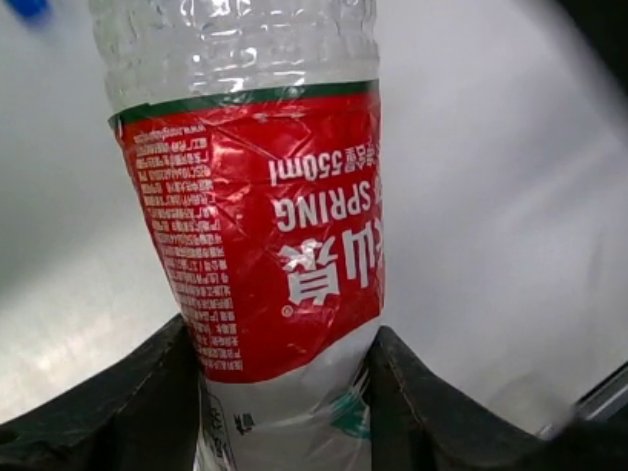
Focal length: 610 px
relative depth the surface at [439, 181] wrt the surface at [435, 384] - 13 inches
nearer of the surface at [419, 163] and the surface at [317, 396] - the surface at [317, 396]
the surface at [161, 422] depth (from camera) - 4 inches
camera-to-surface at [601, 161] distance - 18 inches
